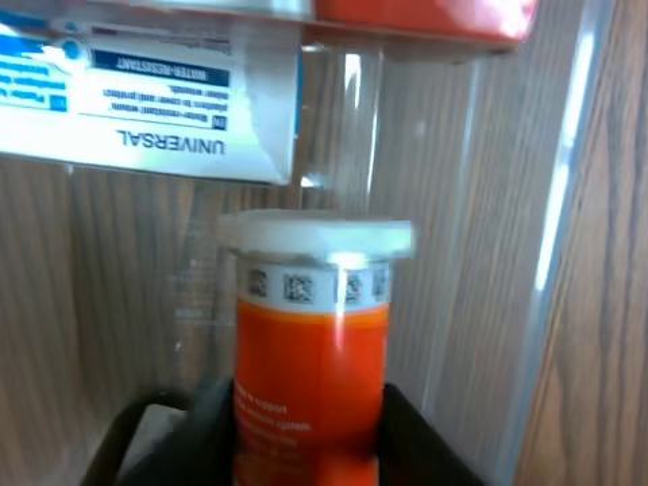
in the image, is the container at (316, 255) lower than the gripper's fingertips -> no
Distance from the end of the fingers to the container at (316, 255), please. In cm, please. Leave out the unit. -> 4.2
